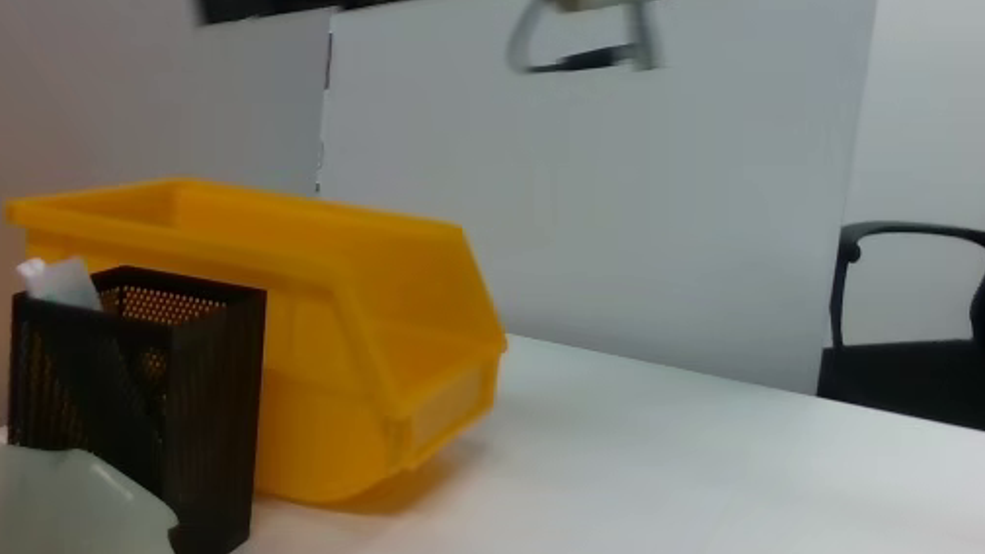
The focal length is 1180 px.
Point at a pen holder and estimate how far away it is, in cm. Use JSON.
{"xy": [145, 383], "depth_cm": 43.8}
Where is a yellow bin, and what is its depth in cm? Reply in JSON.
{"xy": [400, 342], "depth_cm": 64.1}
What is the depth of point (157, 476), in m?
0.441
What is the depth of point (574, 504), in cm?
58.6
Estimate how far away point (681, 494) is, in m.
0.612
